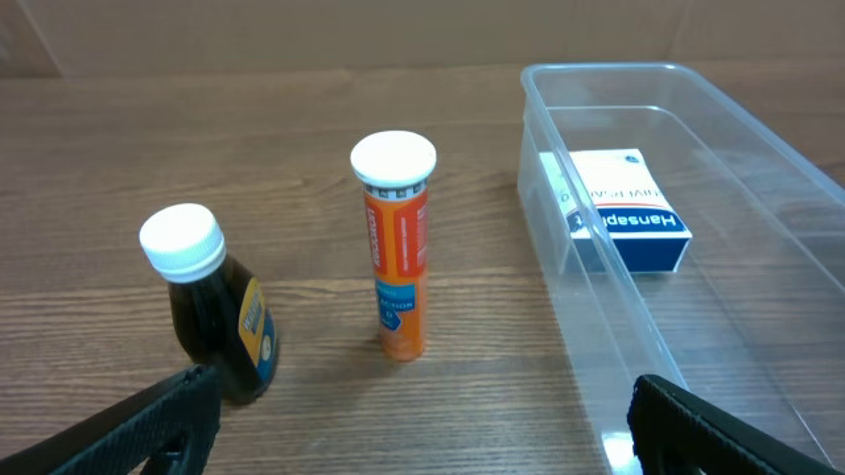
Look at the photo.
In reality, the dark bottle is four centimetres wide.
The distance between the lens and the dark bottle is twenty centimetres.
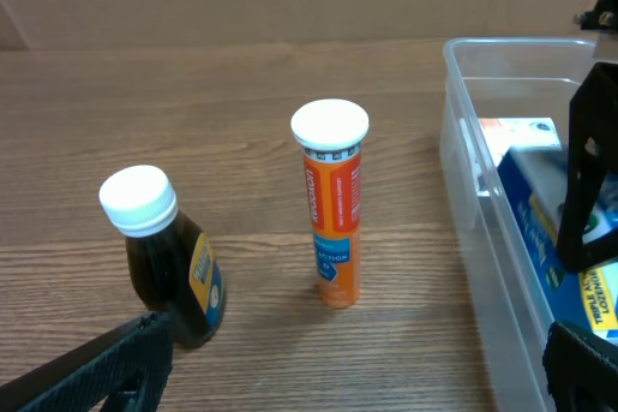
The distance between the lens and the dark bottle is twenty centimetres.
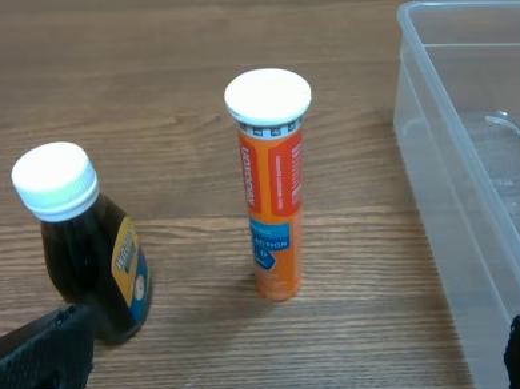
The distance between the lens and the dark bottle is twenty centimetres.
